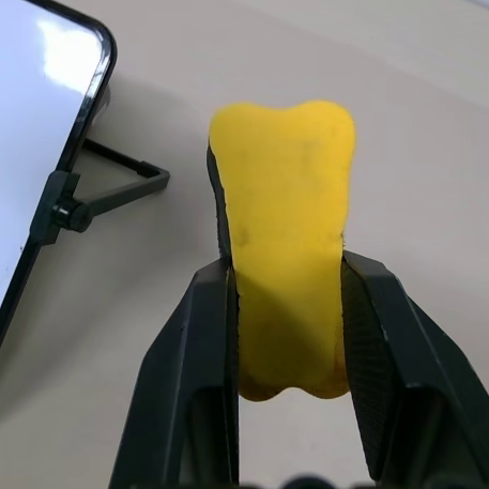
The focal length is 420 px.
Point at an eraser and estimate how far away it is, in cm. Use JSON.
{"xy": [284, 243], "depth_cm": 9.0}
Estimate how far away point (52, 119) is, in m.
0.185
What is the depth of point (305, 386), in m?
0.090
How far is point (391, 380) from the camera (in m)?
0.063
